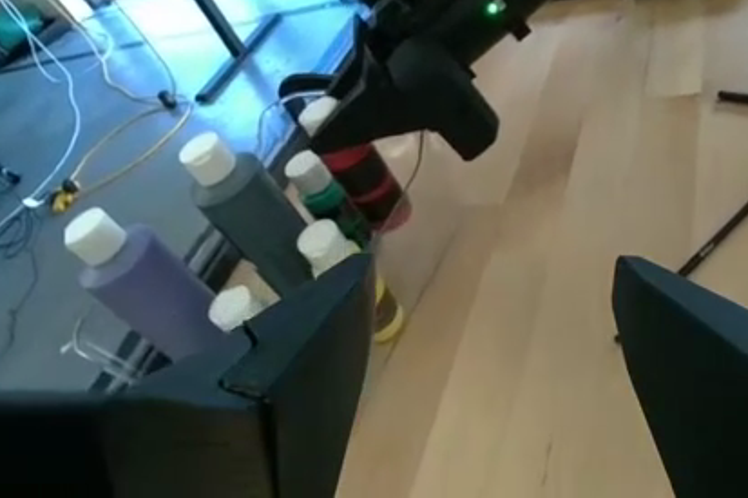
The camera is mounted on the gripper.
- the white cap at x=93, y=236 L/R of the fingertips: Left.
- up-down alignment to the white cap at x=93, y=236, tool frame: Down: 9.2 centimetres.
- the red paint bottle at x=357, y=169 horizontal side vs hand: Left.
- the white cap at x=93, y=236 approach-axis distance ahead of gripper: 20.8 centimetres.
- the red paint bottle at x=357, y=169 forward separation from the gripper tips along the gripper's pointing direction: 29.8 centimetres.
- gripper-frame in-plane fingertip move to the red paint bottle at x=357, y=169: Left: 6.9 centimetres, then down: 8.2 centimetres.
